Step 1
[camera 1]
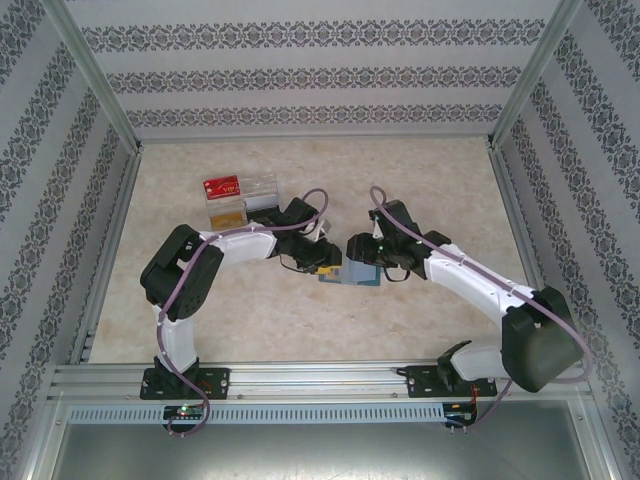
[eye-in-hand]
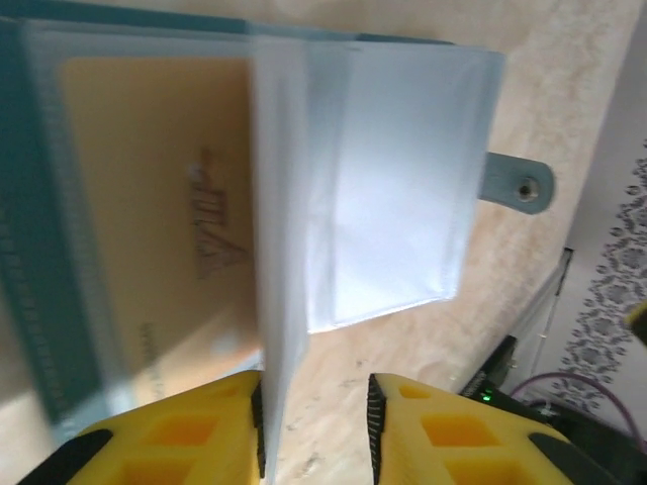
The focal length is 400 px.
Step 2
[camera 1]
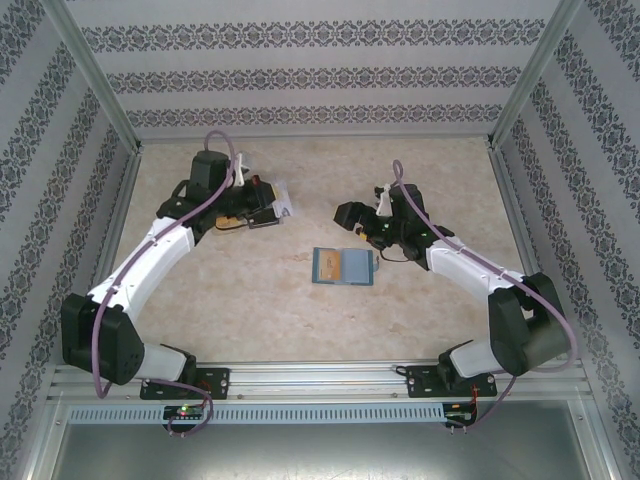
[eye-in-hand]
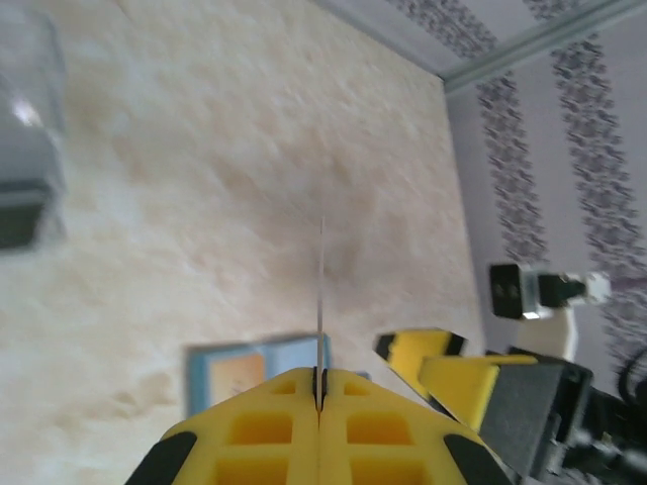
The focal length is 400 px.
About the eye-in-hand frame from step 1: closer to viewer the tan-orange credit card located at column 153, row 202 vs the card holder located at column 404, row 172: tan-orange credit card
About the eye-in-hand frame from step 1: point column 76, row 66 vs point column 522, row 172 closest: point column 76, row 66
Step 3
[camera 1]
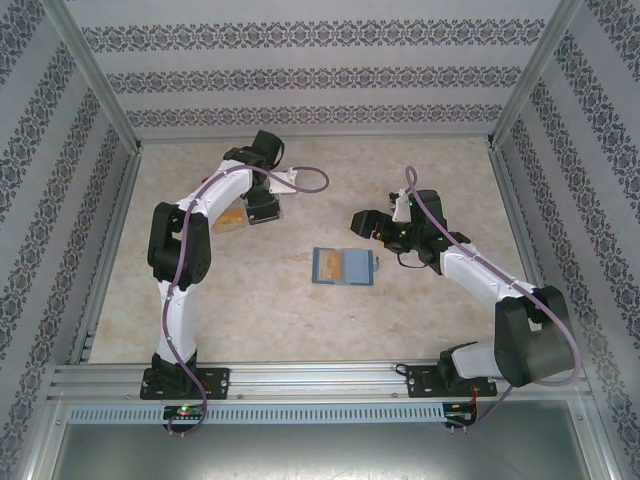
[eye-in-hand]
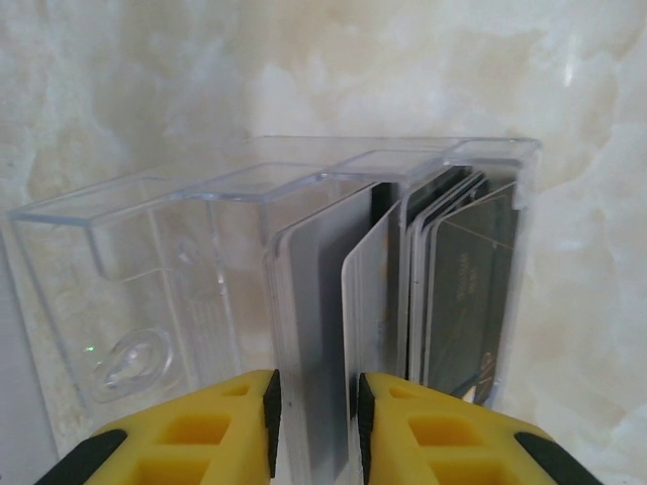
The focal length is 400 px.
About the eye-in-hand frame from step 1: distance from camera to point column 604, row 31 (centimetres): 32
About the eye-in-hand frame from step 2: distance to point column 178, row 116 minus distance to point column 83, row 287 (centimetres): 7
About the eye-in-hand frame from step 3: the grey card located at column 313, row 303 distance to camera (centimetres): 9
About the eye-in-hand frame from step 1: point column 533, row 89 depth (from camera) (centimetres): 25
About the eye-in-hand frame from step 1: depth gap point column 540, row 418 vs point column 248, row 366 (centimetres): 22
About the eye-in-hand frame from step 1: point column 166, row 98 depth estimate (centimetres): 8
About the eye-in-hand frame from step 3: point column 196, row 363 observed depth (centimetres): 24
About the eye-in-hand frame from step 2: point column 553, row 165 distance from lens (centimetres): 68
